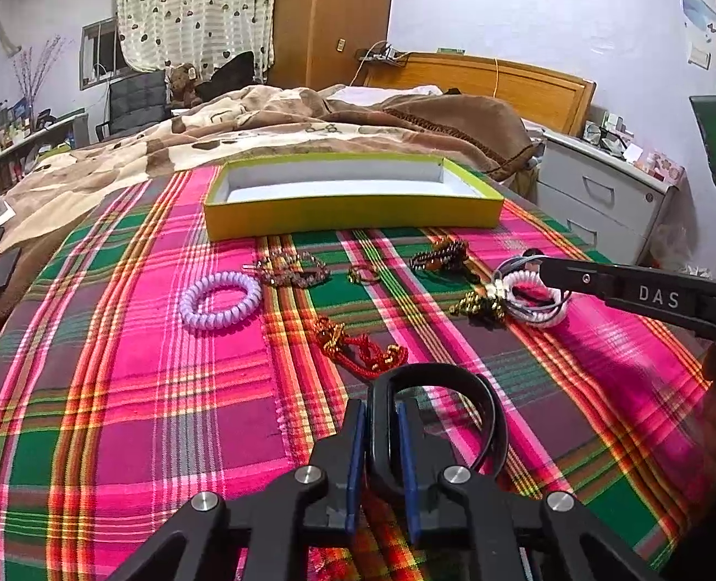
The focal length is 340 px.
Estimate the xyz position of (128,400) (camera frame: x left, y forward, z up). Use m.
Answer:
(0.120, 0.139, -0.053)

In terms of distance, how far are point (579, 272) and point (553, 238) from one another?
19.4 cm

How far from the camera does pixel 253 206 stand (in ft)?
0.86

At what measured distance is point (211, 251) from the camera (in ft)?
0.85

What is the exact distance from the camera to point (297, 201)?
0.878ft

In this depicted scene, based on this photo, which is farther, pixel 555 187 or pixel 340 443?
pixel 555 187

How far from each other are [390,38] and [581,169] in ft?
5.74

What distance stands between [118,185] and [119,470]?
726 mm

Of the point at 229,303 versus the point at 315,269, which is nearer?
the point at 229,303

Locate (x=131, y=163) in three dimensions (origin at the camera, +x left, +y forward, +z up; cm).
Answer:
(58.7, 68.3, 33.9)

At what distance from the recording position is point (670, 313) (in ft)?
0.33

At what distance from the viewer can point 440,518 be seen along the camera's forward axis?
0.199ft

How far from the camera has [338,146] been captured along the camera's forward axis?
0.81 m

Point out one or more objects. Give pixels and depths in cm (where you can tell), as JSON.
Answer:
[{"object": "lilac coil hair tie", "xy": [221, 299]}, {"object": "yellow-green open box", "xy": [352, 208], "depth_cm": 28.4}, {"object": "gold ring", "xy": [364, 274]}, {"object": "red-gold knot charm", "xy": [361, 347], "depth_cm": 16.5}, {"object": "black bangle", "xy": [443, 383]}, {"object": "beaded bracelet", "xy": [292, 269]}]

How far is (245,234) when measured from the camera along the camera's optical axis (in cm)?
27.4

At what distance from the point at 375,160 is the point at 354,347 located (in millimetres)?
305

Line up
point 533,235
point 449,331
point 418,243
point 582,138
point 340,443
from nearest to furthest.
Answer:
point 340,443, point 449,331, point 418,243, point 533,235, point 582,138

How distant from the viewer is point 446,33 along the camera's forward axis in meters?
1.44
